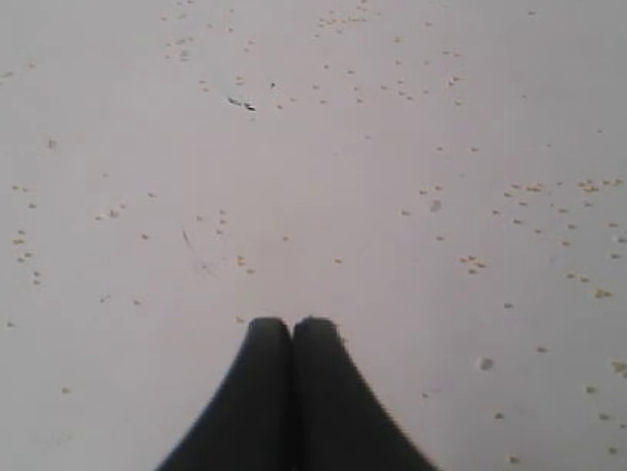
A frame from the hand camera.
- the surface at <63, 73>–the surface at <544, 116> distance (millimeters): 212
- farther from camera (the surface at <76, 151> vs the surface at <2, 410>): surface at <76, 151>
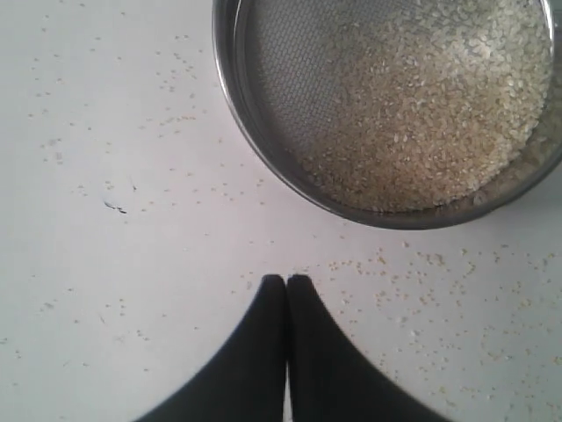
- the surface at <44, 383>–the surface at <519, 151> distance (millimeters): 320
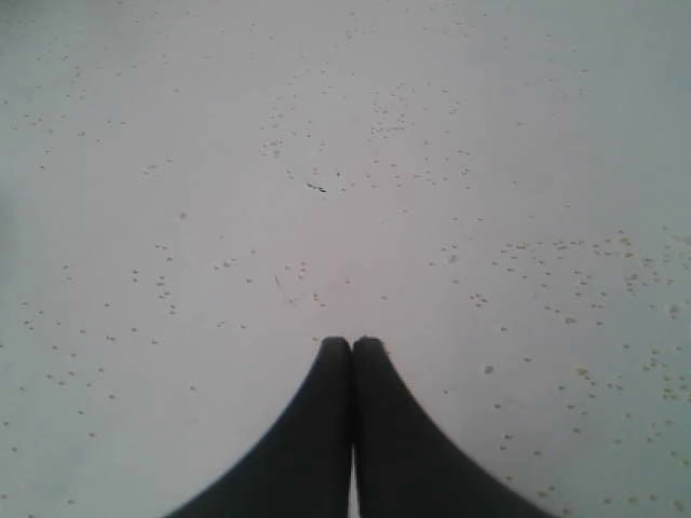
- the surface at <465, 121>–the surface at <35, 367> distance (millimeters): 284
